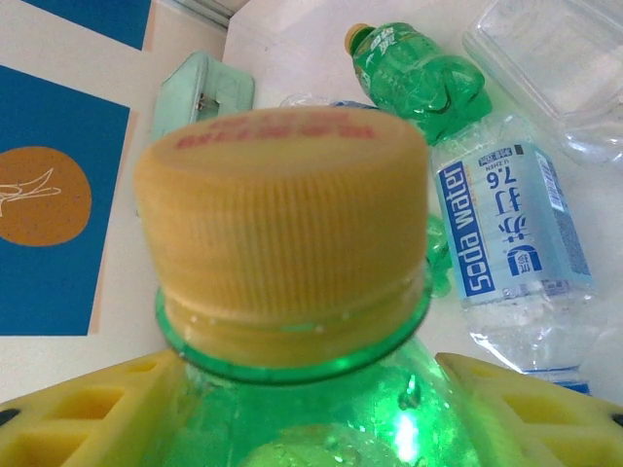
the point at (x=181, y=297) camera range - 0.07 metres
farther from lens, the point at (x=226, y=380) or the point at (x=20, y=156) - the point at (x=20, y=156)
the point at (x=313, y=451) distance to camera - 0.07 metres
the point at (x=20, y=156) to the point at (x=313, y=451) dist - 0.71 metres
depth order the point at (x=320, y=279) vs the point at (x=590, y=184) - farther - the point at (x=590, y=184)
